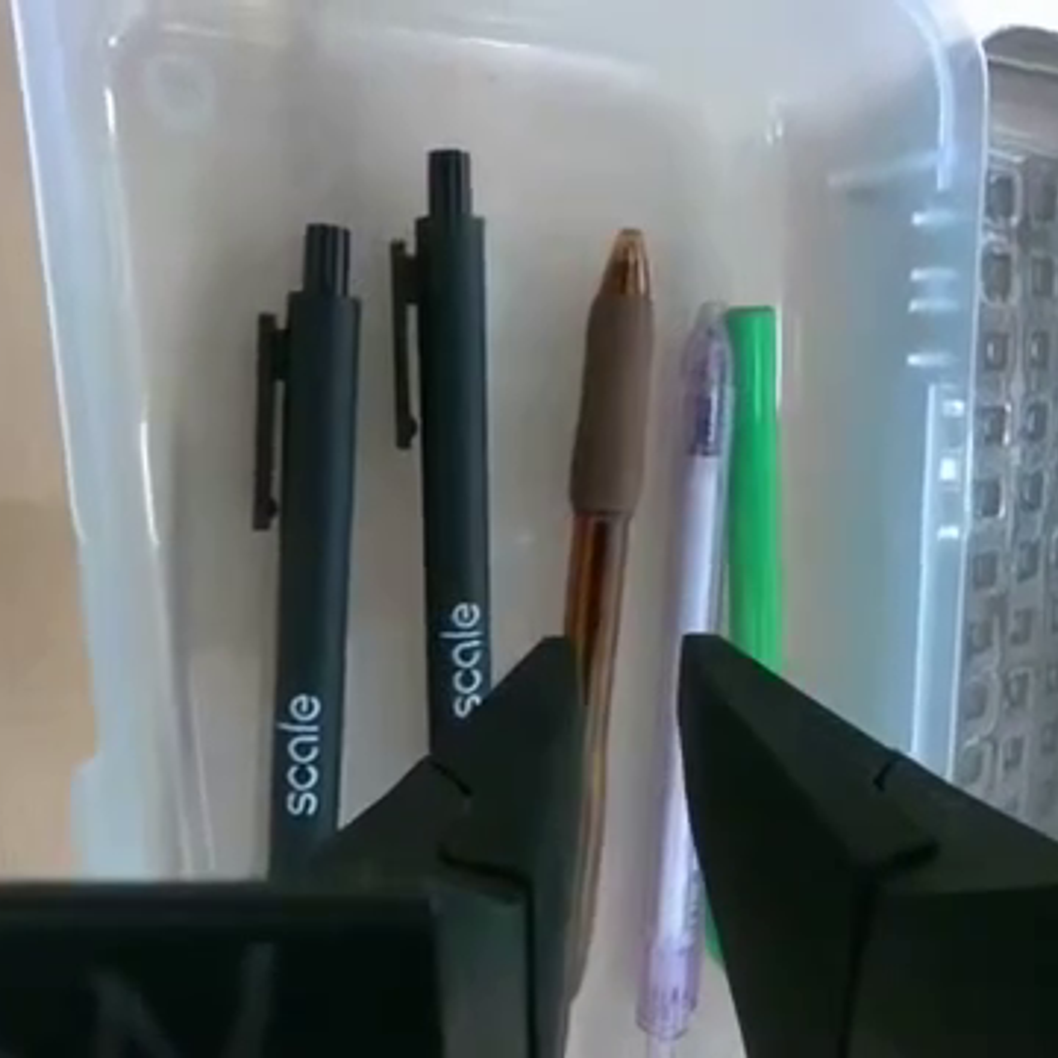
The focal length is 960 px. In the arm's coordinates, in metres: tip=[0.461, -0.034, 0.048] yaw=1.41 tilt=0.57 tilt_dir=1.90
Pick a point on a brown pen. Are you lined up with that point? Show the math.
Brown pen: pixel (609, 504)
Going straight down, the gripper lands at: (482, 618)
Gap right in the picture ≈ 0.024 m
Gap up in the picture ≈ 0.017 m
Picture right, in the arm's axes = (cos(yaw), sin(yaw)) = (cos(1.41), sin(1.41)) = (0.160, 0.987)
Picture up, in the arm's axes = (-sin(yaw), cos(yaw)) = (-0.987, 0.160)
Move = gap right × picture right + gap up × picture up = 0.024 × (0.160, 0.987) + 0.017 × (-0.987, 0.160) = (-0.013, 0.026) m
Goal = tip + move = (0.461, -0.034) + (-0.013, 0.026) = (0.448, -0.008) m
Length of the move = √((-0.013)² + 0.026²) = 0.029 m
Lined up (within 0.02 m)? 0.029 ≥ 0.02, so no
